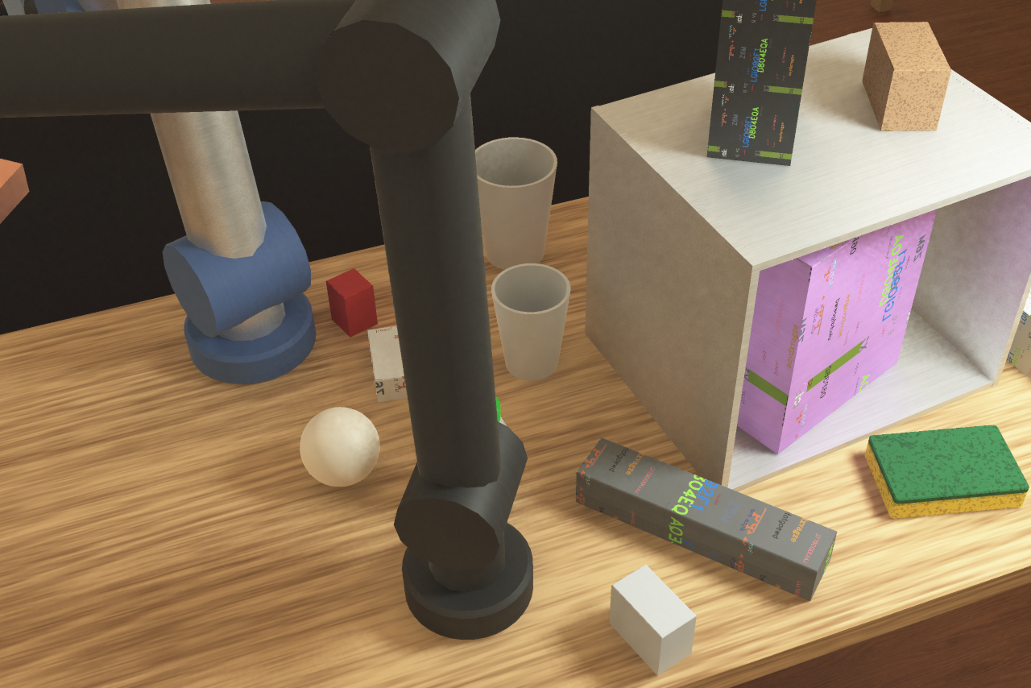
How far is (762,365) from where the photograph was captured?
102.4 centimetres

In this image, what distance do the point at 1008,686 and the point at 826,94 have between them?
119.8 cm

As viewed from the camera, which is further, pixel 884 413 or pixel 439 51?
pixel 884 413

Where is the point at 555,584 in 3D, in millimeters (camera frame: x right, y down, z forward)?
(31, 189, 978)

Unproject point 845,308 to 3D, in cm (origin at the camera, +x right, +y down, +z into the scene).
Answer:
(26.6, -2.8, 100.5)

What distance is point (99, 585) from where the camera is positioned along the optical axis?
0.985 metres

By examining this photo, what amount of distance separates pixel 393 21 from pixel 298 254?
529 mm

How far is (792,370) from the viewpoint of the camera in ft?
3.271

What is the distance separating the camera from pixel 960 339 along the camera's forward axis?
3.771 ft

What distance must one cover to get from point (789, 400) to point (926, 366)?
0.195m

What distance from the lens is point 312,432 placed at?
1.022m

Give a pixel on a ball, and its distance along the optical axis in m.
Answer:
(340, 446), 1.012 m

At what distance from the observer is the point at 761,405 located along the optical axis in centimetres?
105.0

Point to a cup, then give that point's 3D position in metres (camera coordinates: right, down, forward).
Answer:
(515, 206), at (0.000, -0.132, 1.199)

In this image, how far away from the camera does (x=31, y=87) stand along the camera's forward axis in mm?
702

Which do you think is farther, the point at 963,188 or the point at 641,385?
the point at 641,385

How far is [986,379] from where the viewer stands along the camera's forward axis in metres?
1.128

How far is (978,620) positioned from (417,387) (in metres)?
1.455

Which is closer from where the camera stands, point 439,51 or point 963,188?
point 439,51
